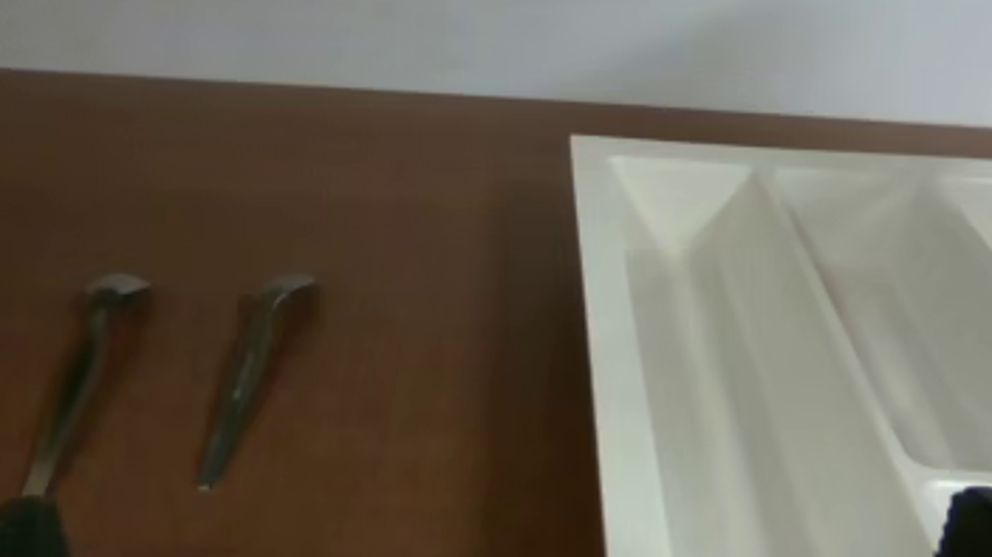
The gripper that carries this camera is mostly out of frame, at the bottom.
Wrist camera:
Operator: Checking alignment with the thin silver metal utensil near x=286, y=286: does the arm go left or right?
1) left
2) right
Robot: 1) left
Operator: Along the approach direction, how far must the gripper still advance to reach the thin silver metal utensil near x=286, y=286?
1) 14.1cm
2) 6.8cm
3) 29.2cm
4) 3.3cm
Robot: 3) 29.2cm
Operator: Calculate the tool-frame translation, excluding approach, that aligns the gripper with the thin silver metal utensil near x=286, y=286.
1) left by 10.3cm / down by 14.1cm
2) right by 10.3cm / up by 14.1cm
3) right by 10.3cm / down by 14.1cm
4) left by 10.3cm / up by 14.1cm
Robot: 1) left by 10.3cm / down by 14.1cm
